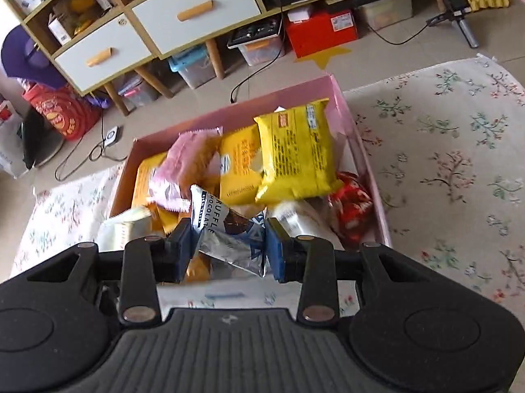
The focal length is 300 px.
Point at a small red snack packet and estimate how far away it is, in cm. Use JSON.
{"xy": [352, 204], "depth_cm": 20.6}
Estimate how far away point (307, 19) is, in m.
0.868
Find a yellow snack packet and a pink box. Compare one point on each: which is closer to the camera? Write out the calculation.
Yellow snack packet: pixel (295, 136), depth ~ 21.5 cm
Pink box: pixel (236, 116), depth ~ 33.3 cm
Compare the depths: 21.5 < 33.3
Closer to the camera: yellow snack packet
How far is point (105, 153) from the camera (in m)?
1.120
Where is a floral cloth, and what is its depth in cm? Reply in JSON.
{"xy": [460, 145], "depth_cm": 22.1}
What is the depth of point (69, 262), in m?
0.078
